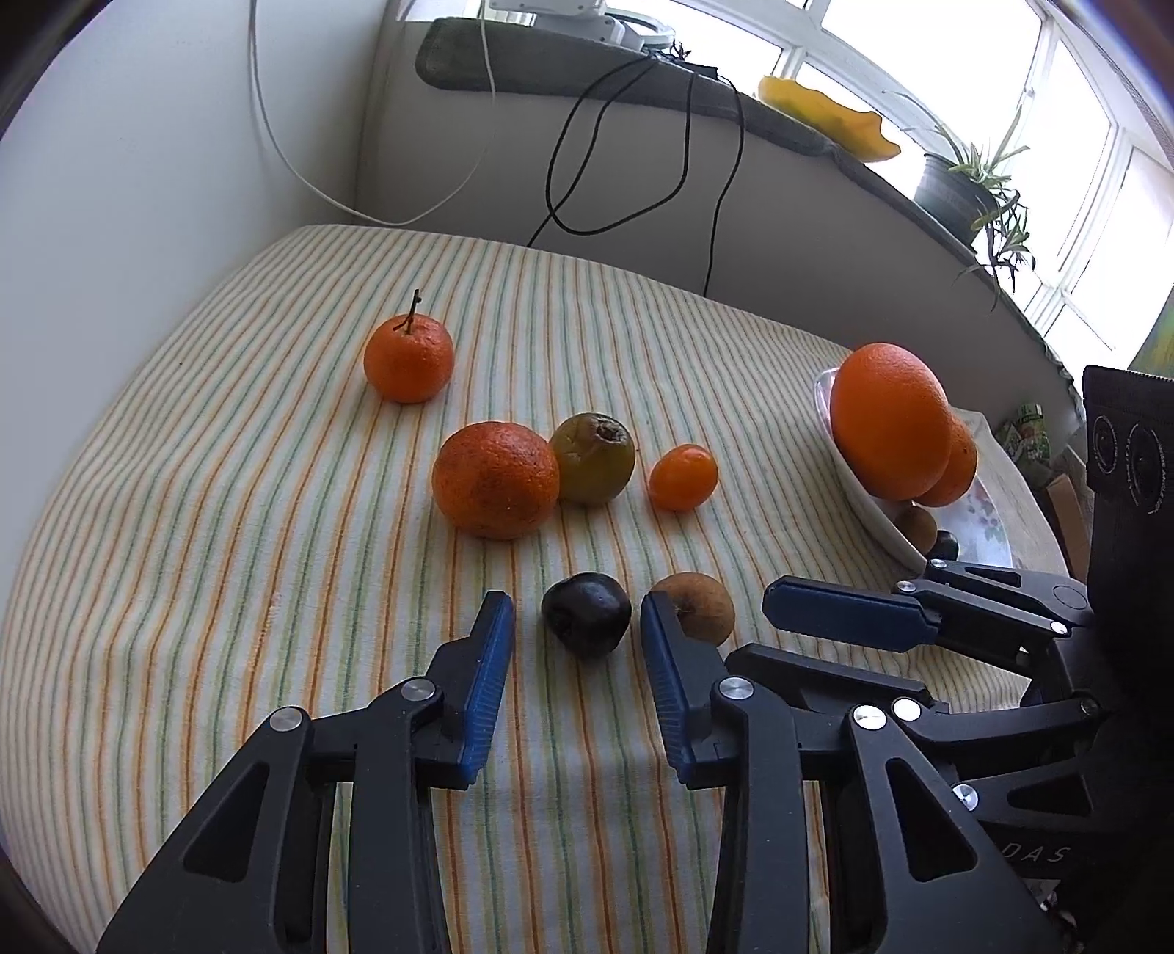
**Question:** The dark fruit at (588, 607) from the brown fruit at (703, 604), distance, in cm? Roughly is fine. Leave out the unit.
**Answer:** 3

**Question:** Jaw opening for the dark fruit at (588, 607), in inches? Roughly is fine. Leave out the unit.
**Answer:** 1

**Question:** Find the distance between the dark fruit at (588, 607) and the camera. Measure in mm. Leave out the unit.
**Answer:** 117

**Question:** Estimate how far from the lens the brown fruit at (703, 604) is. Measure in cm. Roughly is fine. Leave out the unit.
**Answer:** 13

